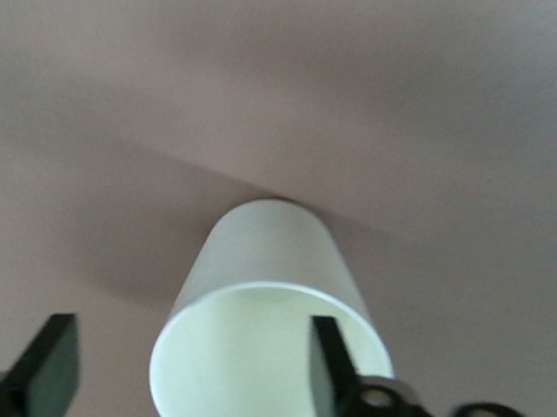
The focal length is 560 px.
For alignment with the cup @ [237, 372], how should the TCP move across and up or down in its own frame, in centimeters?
1.4 cm to the right, then 3.0 cm down
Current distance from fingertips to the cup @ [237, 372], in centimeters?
6.0 cm
